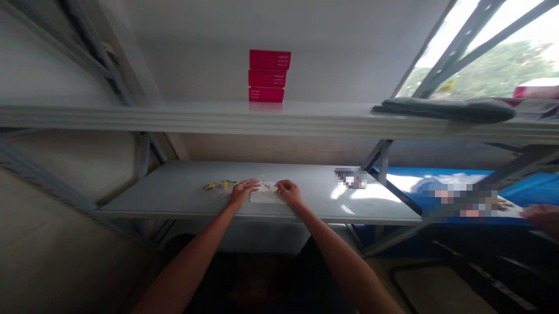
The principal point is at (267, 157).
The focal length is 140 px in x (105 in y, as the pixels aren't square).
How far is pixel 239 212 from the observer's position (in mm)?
508

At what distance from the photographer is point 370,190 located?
994 mm

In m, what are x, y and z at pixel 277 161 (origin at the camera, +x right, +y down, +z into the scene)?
(0.083, 0.040, 1.113)

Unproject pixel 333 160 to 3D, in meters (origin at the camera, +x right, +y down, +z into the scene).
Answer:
(0.521, 0.029, 1.090)

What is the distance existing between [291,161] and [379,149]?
0.561 meters

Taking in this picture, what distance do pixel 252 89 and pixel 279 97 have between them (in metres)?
0.084

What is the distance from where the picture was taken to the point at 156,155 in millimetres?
745

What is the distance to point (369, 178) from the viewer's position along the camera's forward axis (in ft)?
2.312

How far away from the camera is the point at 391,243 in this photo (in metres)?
0.587

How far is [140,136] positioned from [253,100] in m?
0.625

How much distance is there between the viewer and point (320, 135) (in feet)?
0.858

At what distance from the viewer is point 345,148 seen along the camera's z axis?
105.1 cm

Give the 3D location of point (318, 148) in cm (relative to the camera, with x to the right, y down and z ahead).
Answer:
(38.8, -9.4, 105.6)

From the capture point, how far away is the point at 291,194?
47.8 centimetres

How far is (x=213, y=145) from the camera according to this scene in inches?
38.21
